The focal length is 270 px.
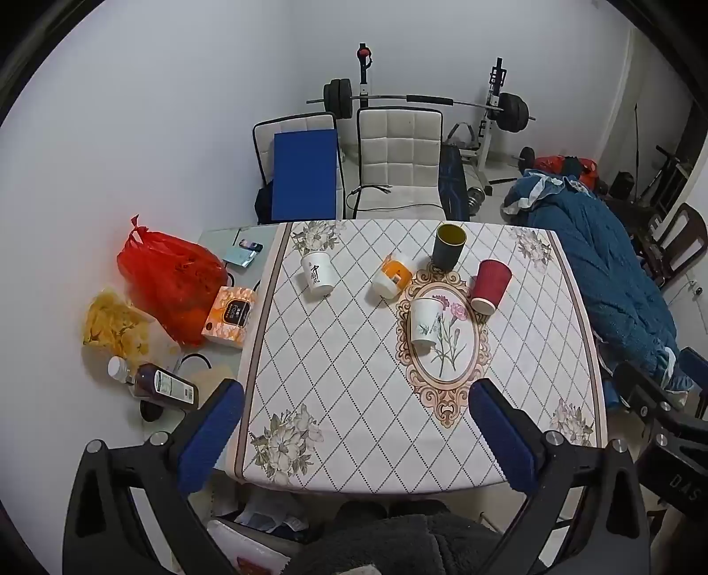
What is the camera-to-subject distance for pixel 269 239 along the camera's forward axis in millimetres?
764

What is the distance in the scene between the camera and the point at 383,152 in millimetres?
1197

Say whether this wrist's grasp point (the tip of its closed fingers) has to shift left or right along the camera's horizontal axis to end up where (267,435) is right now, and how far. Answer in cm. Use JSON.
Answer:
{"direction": "left", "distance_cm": 18.6}

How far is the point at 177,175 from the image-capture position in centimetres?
62.6

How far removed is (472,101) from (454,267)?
201.5 cm

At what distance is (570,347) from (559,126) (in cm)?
259.3

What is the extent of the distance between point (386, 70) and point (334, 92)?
0.530 metres

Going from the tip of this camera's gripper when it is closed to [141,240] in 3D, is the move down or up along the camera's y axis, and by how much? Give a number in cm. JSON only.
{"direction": "up", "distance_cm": 16.2}

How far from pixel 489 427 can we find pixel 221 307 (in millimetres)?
622

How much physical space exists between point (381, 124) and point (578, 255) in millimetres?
1261

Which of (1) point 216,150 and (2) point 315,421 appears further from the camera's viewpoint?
(1) point 216,150

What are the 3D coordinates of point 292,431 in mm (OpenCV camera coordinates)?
(-131, 269, 489)

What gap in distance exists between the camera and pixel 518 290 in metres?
0.626

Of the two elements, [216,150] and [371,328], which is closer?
[371,328]

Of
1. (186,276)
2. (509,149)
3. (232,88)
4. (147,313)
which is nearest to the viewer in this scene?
(147,313)

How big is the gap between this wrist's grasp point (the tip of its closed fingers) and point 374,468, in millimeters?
428

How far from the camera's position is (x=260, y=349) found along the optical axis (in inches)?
23.12

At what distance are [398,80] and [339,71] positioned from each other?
46.6 centimetres

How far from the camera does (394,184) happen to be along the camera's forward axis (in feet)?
4.350

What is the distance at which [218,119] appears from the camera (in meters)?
0.758

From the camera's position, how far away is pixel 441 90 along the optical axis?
165.3cm

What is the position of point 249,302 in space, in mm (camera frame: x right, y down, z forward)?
(-253, 10, 604)

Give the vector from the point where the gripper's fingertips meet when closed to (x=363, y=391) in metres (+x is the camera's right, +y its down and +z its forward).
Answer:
(0.012, 0.153, 0.398)

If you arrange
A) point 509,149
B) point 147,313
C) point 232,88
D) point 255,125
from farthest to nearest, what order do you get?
point 509,149, point 255,125, point 232,88, point 147,313

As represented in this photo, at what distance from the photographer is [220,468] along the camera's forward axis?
1.456 ft

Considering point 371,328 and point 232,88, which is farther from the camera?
point 232,88

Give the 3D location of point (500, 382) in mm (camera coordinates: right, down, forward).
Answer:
(311, 183, 513)
